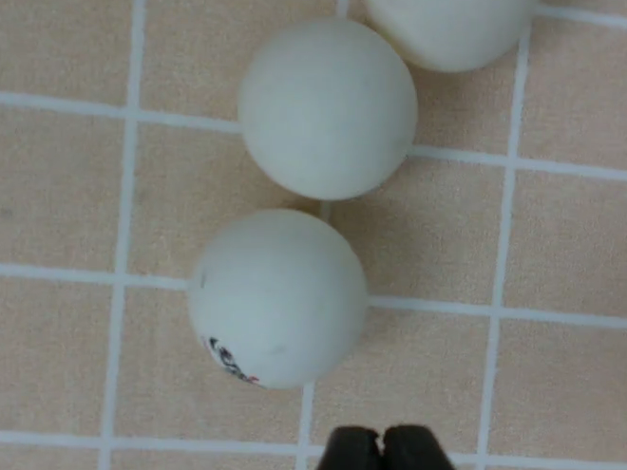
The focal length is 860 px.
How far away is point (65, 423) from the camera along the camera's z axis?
207 millimetres

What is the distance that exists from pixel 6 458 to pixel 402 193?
0.115m

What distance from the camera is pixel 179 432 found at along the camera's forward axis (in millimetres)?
211

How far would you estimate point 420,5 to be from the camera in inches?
7.27

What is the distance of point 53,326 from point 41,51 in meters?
0.064

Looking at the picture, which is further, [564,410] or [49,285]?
[564,410]

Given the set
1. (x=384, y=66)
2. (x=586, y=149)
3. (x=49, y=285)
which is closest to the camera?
(x=384, y=66)

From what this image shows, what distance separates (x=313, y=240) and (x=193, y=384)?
0.054m

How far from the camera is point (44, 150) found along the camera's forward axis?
204 mm

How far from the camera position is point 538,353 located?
0.227 metres

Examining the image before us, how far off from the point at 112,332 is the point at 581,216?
0.409 ft

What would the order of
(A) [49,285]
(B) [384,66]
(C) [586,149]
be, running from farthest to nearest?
(C) [586,149] > (A) [49,285] > (B) [384,66]

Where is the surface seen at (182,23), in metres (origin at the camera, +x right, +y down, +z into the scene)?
(-0.031, -0.050, 0.209)

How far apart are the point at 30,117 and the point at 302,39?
6.8 centimetres

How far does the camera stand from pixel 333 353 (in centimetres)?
18.4

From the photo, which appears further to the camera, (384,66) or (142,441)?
(142,441)

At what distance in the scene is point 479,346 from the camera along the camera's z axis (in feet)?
0.735

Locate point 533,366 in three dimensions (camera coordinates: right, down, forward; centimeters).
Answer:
(5.9, 3.5, 22.7)

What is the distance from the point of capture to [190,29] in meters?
0.209

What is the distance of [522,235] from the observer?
225mm

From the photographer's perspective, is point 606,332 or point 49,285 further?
point 606,332

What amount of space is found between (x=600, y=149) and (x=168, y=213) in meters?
0.114

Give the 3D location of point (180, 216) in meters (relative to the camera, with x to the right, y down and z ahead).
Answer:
(-0.032, -0.005, 0.210)
